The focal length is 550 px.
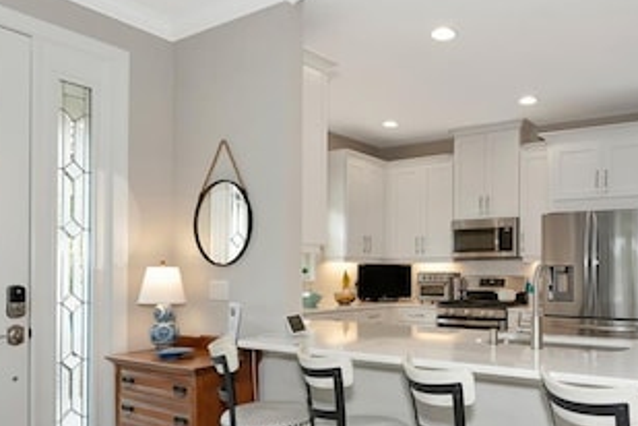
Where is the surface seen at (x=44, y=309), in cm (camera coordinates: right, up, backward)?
(-138, -53, -319)

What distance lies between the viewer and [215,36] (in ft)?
11.7

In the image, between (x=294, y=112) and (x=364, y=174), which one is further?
(x=364, y=174)

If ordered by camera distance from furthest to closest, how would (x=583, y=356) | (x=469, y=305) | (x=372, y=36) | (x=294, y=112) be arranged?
(x=469, y=305) → (x=372, y=36) → (x=294, y=112) → (x=583, y=356)

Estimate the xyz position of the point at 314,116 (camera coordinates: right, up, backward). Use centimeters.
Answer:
(1, 60, -373)

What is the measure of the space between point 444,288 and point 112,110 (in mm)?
3707

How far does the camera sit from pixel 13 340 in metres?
3.07

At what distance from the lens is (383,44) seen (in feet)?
12.5

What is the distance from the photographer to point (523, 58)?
3.84 m

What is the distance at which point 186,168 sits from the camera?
365cm

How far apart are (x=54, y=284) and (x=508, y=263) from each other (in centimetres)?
410

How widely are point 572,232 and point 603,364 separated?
9.66ft

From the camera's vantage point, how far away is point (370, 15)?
11.2 ft

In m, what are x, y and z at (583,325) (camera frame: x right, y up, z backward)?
(2.26, -0.95, -4.28)

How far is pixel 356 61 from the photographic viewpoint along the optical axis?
4.12 m

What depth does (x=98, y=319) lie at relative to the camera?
339cm

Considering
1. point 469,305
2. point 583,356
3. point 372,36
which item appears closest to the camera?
point 583,356

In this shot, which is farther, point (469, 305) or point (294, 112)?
point (469, 305)

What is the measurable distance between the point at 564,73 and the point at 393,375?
2823 mm

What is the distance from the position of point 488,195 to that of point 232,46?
3036 millimetres

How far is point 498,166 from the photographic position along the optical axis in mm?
5380

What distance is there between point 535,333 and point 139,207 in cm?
243

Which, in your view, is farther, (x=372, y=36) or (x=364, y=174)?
(x=364, y=174)
